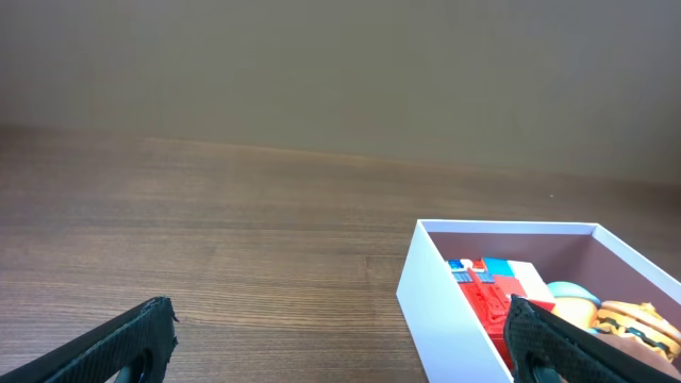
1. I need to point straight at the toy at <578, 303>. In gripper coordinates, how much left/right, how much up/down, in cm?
20.5 to the right, then 14.3 down
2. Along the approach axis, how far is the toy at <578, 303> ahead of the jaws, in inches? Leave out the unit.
6.0
